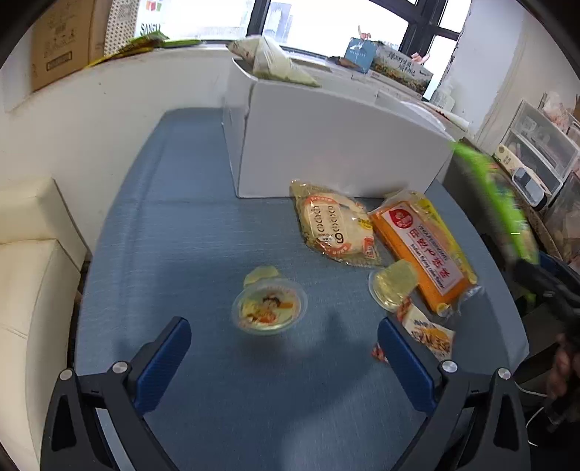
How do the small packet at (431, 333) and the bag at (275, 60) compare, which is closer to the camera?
The small packet sits closer.

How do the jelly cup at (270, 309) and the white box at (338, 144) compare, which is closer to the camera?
The jelly cup sits closer.

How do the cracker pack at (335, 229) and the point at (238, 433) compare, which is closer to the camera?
The point at (238, 433) sits closer.

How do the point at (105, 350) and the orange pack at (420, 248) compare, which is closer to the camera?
The point at (105, 350) sits closer.

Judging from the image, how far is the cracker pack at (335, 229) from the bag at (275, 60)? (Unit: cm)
It comes to 18.4 cm.

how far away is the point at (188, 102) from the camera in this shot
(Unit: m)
Somewhere near 0.378 m.

